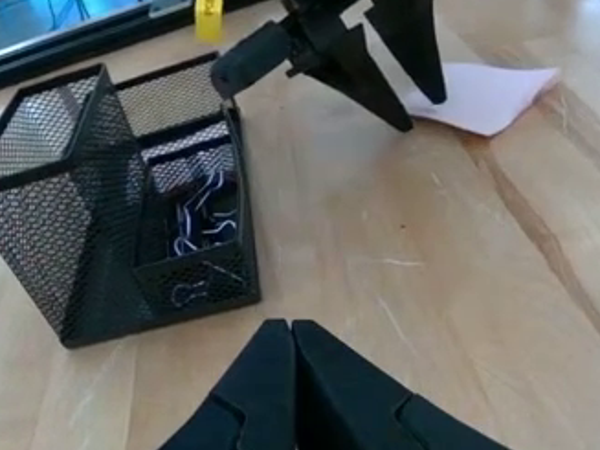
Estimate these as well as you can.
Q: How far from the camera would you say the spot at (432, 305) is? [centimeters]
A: 25.5 cm
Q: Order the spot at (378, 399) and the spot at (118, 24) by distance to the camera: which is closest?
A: the spot at (378, 399)
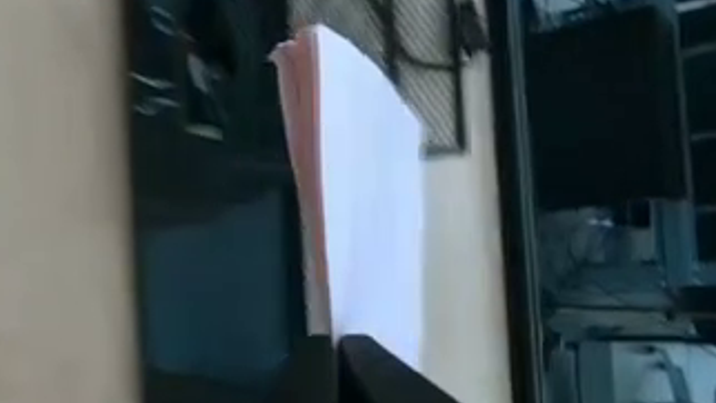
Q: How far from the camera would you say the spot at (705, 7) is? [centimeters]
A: 237.3 cm
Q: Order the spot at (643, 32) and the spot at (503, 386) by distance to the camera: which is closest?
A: the spot at (503, 386)
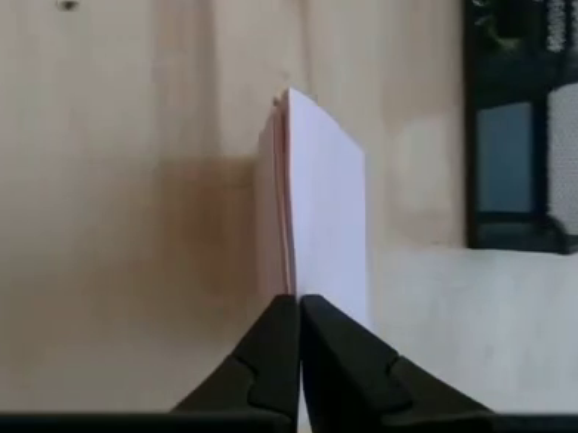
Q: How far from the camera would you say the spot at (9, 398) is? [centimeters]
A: 12.8 cm
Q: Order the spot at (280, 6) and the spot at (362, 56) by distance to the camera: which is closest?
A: the spot at (280, 6)
